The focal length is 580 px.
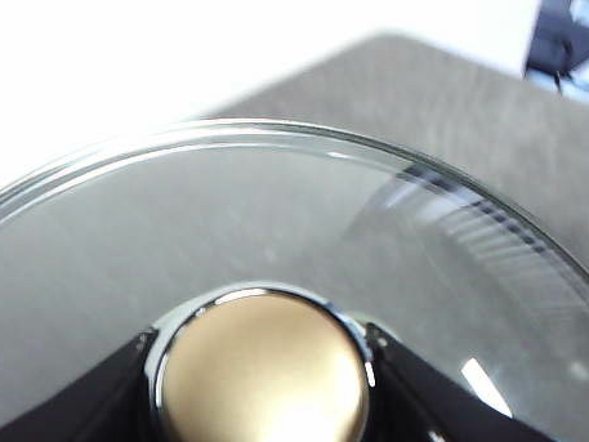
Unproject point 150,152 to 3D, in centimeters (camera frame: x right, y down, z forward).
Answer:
(-4.9, -2.3, 19.5)

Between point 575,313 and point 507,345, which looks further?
point 507,345

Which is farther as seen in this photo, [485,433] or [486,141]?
[486,141]

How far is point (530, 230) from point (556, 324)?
32 millimetres

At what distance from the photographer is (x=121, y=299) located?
1.588 feet

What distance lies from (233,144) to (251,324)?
0.106 m

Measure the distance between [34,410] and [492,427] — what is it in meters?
0.070

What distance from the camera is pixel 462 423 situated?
0.088 m

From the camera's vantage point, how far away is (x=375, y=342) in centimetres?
12.0

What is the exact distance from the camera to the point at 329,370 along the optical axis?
101mm

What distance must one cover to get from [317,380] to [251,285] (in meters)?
0.028

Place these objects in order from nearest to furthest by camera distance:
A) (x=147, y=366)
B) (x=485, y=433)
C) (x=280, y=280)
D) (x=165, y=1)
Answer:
(x=485, y=433)
(x=147, y=366)
(x=280, y=280)
(x=165, y=1)

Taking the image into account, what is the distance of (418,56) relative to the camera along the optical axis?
1014 mm

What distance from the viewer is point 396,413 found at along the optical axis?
0.338 ft

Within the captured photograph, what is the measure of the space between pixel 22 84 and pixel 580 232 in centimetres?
66.0

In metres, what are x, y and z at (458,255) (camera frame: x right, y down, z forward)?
(0.059, 0.013, 0.217)

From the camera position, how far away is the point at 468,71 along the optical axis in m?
0.968

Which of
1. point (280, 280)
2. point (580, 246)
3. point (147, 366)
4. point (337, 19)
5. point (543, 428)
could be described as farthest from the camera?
point (337, 19)

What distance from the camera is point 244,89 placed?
930 millimetres

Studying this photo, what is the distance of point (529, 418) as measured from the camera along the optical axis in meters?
0.219

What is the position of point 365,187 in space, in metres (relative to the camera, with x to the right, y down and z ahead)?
(0.026, -0.012, 0.217)

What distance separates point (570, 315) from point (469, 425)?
0.387 feet

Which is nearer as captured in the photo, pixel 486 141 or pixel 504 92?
pixel 486 141
